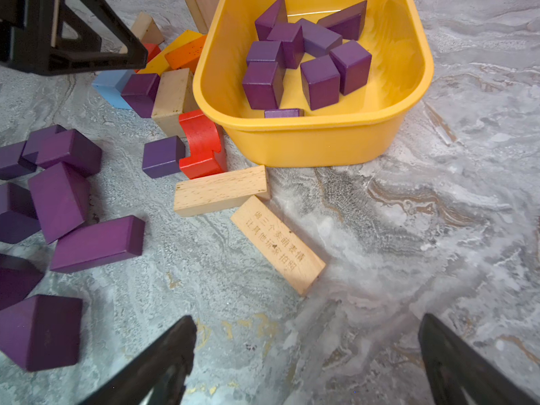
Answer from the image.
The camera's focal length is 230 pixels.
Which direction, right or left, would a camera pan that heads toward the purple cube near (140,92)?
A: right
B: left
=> B
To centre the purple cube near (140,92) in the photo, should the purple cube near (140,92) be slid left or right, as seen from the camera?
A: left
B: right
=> B
